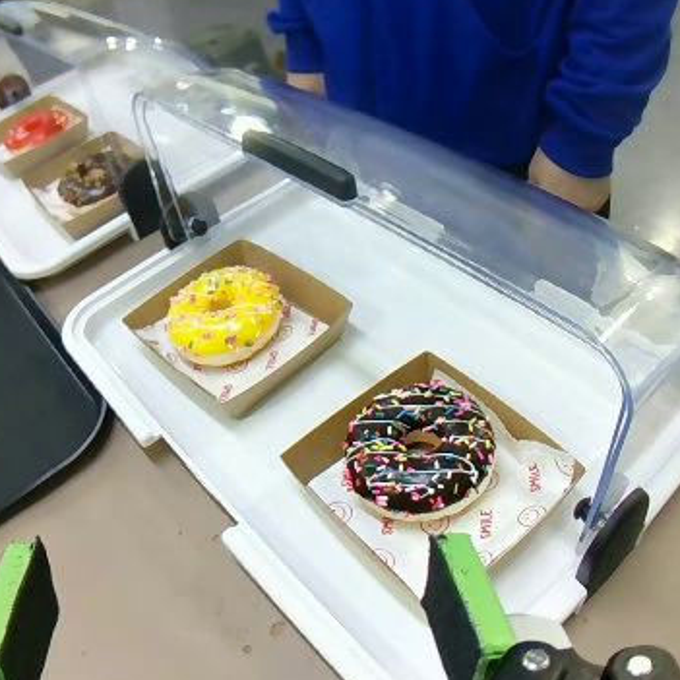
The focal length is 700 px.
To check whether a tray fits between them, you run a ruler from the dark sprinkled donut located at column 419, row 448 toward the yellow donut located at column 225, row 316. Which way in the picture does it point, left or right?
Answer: left
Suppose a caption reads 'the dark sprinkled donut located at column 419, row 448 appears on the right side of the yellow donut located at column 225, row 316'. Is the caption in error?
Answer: no
